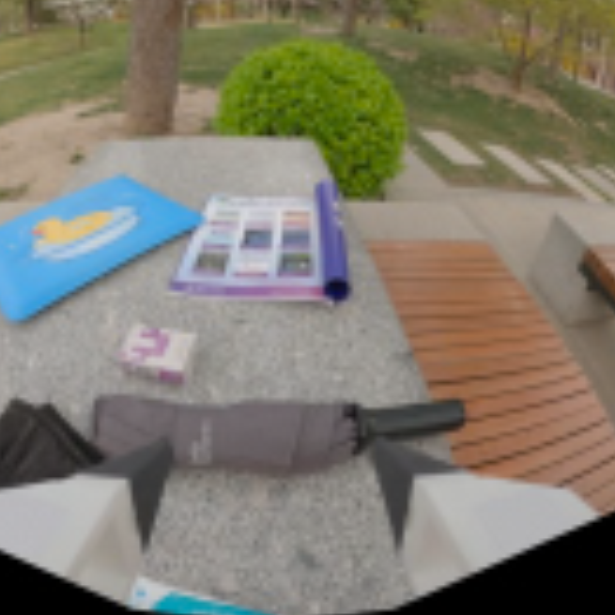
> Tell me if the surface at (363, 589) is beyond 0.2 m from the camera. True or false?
true
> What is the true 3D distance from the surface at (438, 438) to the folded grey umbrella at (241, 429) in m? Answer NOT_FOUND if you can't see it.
0.203 m
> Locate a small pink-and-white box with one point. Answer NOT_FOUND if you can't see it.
(157, 349)
